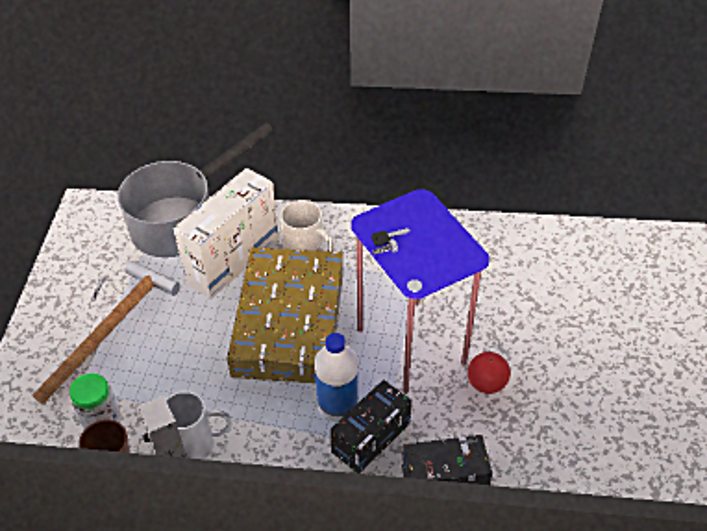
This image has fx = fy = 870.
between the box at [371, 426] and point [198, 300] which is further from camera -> point [198, 300]
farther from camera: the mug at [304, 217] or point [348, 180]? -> point [348, 180]
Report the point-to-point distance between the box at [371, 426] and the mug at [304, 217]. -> 0.49 meters
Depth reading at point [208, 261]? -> 1.53 meters
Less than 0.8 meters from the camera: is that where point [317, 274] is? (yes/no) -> no
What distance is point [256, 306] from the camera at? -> 1.51 meters
